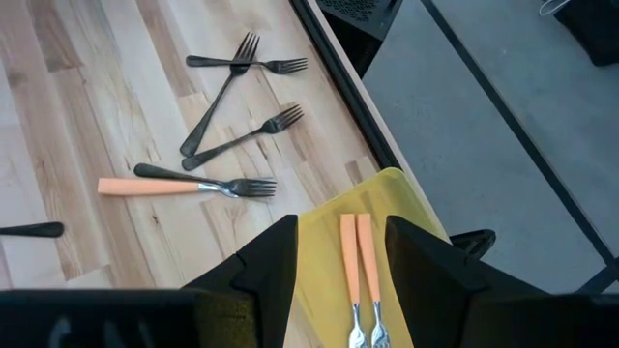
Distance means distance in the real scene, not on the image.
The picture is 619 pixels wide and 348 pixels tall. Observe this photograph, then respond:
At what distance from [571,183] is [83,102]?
80.88 inches

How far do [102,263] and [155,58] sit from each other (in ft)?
0.91

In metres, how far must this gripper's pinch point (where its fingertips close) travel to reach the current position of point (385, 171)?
0.29

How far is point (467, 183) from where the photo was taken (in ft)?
4.93

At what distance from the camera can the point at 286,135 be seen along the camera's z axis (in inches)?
17.30

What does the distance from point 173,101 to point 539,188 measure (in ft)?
5.80

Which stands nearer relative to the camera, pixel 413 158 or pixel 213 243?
pixel 213 243

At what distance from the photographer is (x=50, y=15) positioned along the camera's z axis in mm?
423

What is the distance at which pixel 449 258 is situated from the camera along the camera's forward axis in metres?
0.07

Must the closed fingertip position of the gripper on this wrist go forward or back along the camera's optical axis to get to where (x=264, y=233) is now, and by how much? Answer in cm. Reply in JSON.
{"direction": "back", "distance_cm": 2.1}

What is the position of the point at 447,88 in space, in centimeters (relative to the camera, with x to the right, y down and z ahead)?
(72.5, -47.1, 168.9)

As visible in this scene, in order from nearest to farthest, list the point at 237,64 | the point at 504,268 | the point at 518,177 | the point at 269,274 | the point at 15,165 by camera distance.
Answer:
the point at 269,274, the point at 15,165, the point at 237,64, the point at 504,268, the point at 518,177

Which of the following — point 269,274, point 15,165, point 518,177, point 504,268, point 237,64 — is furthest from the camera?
point 518,177

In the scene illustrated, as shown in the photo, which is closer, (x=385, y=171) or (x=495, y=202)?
(x=385, y=171)

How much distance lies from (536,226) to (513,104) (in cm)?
68.9

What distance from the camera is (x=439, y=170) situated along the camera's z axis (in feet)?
4.92

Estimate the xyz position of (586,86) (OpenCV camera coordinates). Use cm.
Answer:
(167.8, -54.6, 190.4)

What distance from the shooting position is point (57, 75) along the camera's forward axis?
1.307 ft

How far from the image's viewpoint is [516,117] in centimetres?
171.3

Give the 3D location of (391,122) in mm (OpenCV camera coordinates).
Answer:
(383, -261, 1541)

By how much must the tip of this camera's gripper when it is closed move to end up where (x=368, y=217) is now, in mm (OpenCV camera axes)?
(61, 37, 297)

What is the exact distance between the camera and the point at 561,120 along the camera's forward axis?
176.6cm

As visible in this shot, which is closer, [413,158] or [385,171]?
[385,171]

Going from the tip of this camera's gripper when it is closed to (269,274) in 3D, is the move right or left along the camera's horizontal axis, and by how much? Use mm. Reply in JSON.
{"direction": "left", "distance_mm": 20}

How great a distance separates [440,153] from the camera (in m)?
1.53

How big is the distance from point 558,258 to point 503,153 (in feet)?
1.82

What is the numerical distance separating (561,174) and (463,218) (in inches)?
26.69
